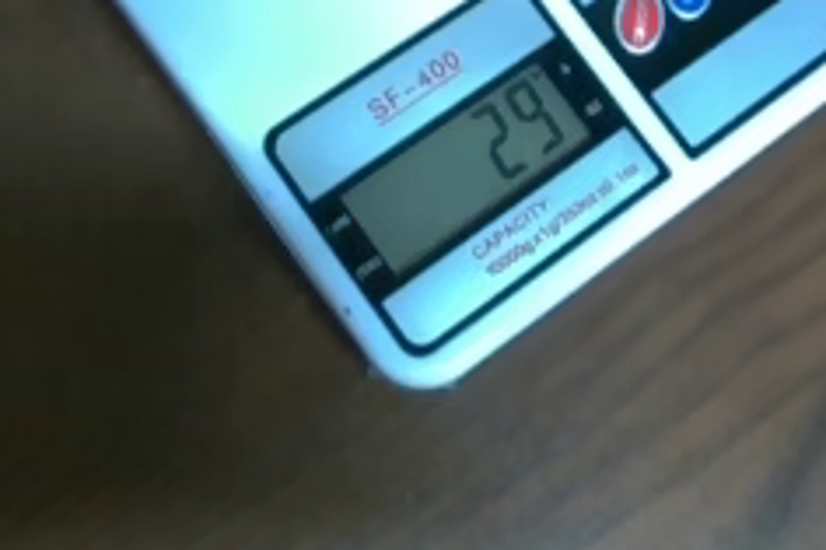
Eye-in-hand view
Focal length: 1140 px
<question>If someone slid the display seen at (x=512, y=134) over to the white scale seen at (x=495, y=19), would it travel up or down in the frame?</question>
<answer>Up</answer>
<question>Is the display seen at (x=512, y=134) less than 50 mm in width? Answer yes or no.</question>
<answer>Yes</answer>
